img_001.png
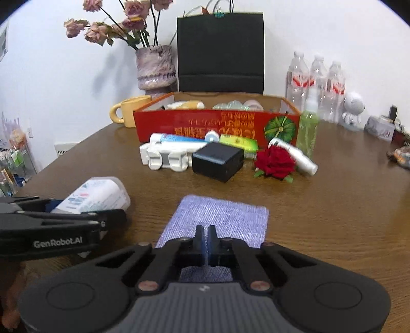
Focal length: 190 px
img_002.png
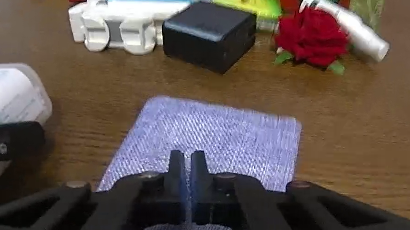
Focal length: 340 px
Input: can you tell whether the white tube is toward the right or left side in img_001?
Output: Right
